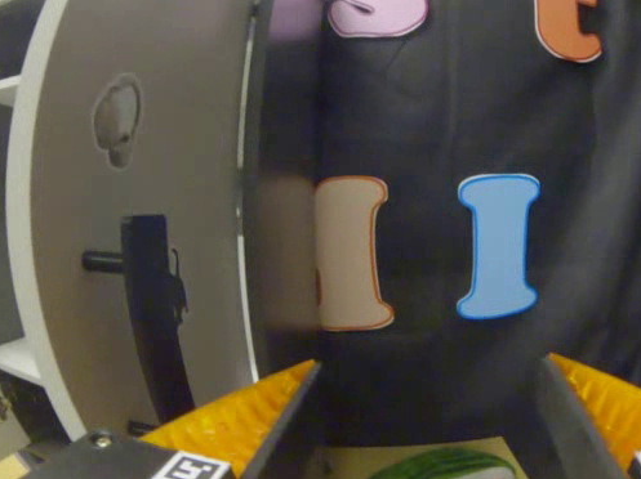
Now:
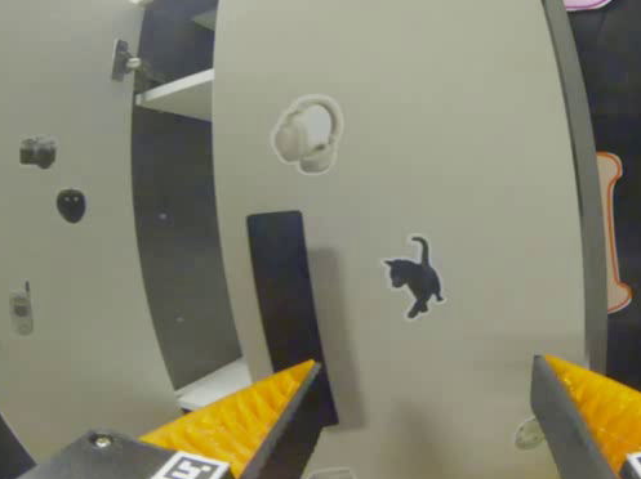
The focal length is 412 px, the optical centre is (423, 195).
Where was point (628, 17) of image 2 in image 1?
[430, 46]
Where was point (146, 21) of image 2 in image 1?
out of view
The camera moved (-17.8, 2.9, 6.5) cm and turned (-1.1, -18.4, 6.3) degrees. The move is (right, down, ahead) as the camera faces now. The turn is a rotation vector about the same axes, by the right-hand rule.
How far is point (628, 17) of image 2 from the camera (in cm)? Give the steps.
In image 1: (430, 46)
Lens distortion: too large to triangulate
Depth ≈ 64.7 cm
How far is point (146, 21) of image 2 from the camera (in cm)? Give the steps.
In image 1: out of view, so can't triangulate
Depth ≈ 43.2 cm
